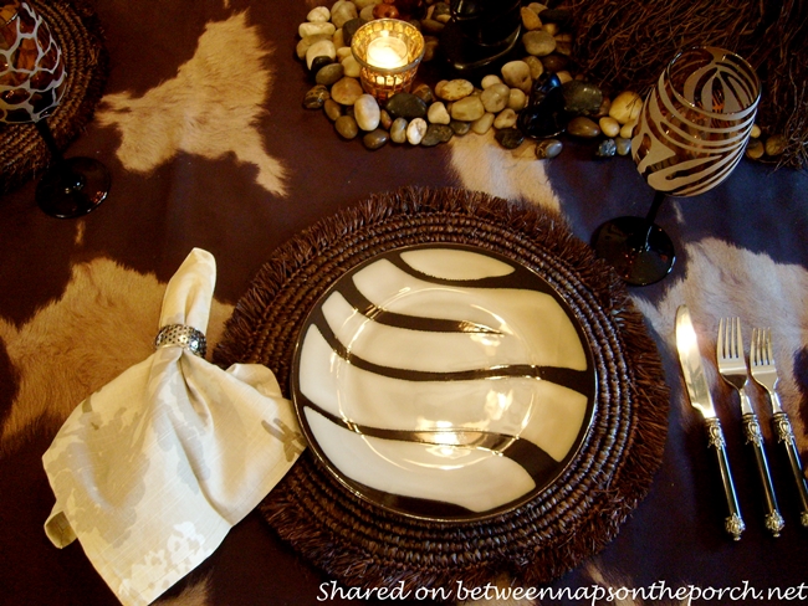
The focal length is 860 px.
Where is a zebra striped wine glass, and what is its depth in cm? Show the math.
Location: (681, 150)
Edge pixels: (622, 277), (729, 51)
Size in pixels = √((729 - 622)² + (277 - 51)²) = 250 px
Real size ≈ 21.3 cm
Depth = focal length × real size / size in pixels = 860 × 21.3 / 250 = 73.3 cm
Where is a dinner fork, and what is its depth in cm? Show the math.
Location: (748, 415)
Edge pixels: (724, 318), (778, 534)
Size in pixels = √((778 - 724)² + (534 - 318)²) = 223 px
Real size ≈ 19.9 cm
Depth = focal length × real size / size in pixels = 860 × 19.9 / 223 = 76.7 cm
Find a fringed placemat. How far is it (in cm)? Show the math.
Location: (505, 534)
Edge pixels: (303, 232), (602, 545)
Size in pixels = √((602 - 303)² + (545 - 232)²) = 433 px
Real size ≈ 36.9 cm
Depth = focal length × real size / size in pixels = 860 × 36.9 / 433 = 73.3 cm
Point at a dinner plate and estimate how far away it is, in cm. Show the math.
Location: (444, 383)
Edge pixels: (295, 358), (593, 407)
Size in pixels = √((593 - 295)² + (407 - 358)²) = 302 px
Real size ≈ 25.6 cm
Depth = focal length × real size / size in pixels = 860 × 25.6 / 302 = 72.9 cm
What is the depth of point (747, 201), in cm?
87.8
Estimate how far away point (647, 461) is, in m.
0.719
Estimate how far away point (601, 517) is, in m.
0.700
